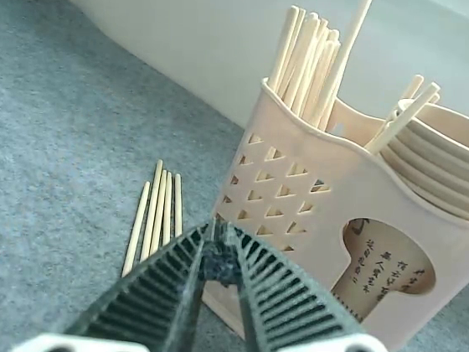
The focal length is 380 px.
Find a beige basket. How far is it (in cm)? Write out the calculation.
Pixel: (301, 181)
Edges: (248, 127), (457, 291)
Size in the image = √((457 - 248)² + (291 - 127)²) = 266 px
Real size ≈ 13.5 cm
Depth = focal length × real size / size in the image = 380 × 13.5 / 266 = 19.3 cm
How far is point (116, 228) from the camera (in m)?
0.294
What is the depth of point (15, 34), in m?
0.508
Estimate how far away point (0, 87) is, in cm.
39.2
